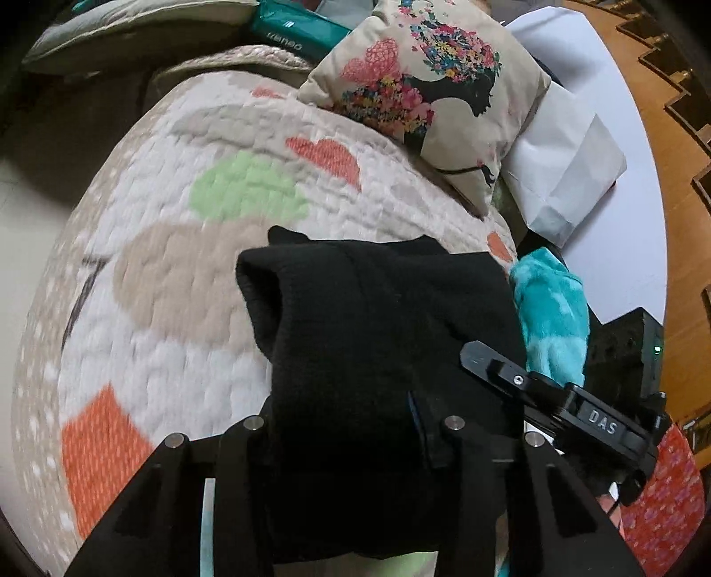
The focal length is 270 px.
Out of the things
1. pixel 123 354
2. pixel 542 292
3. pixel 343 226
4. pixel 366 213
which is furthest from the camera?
pixel 542 292

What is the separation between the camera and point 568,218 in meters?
0.439

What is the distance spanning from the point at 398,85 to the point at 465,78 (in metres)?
0.107

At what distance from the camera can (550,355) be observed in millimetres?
307

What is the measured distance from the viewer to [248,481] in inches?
2.18

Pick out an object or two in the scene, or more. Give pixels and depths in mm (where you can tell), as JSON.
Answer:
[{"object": "black pants", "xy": [381, 319]}, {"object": "quilt", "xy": [177, 275], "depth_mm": 135}]

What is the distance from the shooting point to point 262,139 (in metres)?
0.215

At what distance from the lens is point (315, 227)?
21.5 centimetres

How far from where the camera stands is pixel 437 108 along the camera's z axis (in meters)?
0.292

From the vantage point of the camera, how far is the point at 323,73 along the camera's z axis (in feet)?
0.874

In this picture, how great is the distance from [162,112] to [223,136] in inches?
3.47

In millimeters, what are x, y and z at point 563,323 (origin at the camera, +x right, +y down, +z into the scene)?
(306, 36, 313)

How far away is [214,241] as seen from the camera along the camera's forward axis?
6.16 inches

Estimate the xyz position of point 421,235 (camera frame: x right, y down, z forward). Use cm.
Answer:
(7.6, -7.2, 30.1)

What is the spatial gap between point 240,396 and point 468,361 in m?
0.129

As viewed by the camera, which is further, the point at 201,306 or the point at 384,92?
the point at 384,92

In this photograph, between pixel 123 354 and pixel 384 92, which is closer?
pixel 123 354

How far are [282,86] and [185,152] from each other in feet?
0.671
